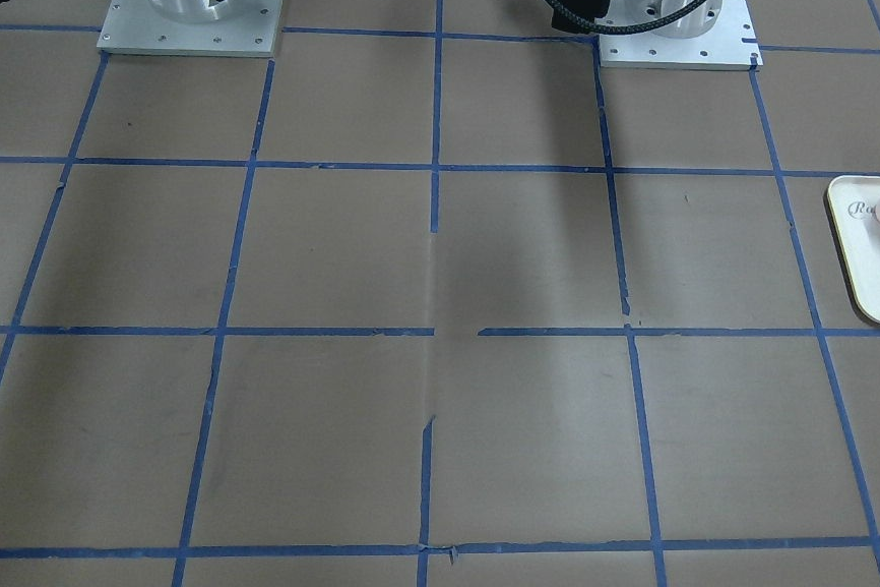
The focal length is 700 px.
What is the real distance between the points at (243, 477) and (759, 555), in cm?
55.6
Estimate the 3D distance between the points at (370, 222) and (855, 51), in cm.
80.0
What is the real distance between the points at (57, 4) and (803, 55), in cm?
116.1
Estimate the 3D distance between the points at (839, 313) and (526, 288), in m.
0.40
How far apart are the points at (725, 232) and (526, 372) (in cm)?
33.6
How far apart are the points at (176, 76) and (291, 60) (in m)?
0.17
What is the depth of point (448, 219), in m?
0.93
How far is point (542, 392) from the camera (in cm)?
82.4
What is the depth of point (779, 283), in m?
0.91
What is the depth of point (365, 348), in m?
0.84
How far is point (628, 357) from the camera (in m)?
0.85
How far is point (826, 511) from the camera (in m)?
0.77
